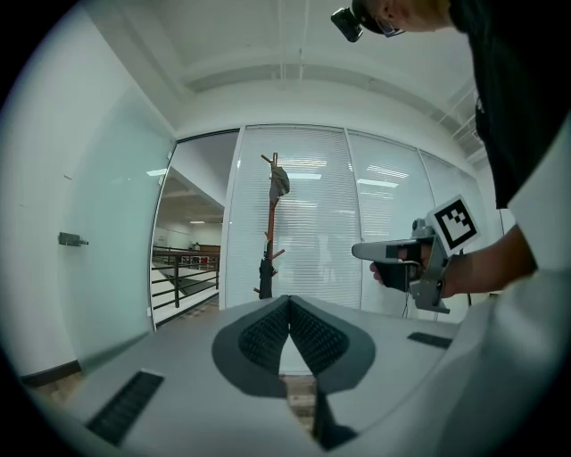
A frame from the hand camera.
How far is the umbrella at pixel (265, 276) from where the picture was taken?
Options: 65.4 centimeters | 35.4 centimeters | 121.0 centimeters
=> 65.4 centimeters
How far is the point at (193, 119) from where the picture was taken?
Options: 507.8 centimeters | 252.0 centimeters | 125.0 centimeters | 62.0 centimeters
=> 125.0 centimeters
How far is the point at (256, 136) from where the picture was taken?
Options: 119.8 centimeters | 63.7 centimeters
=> 119.8 centimeters
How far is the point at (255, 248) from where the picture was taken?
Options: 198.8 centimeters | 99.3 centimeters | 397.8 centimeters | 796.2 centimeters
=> 99.3 centimeters
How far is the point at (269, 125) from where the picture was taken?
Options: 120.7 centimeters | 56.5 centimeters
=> 120.7 centimeters
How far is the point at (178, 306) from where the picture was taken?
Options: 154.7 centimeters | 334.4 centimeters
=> 154.7 centimeters
